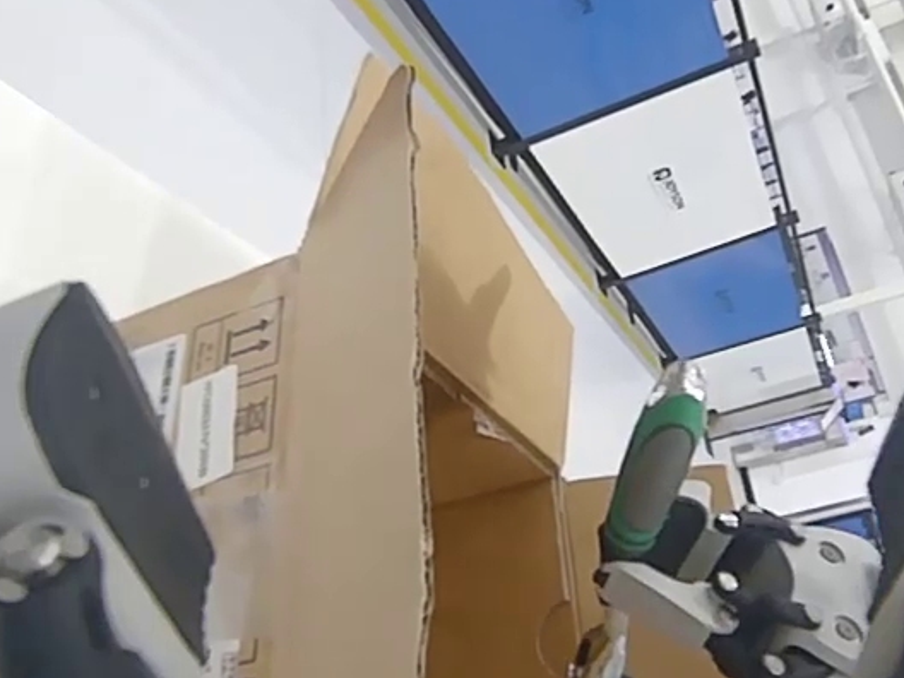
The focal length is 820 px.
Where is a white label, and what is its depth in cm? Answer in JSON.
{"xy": [208, 401], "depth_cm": 33.9}
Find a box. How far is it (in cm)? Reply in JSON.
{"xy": [391, 507], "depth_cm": 20.5}
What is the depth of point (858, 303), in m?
6.48
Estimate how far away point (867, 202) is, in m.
6.69
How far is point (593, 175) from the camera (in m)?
3.73
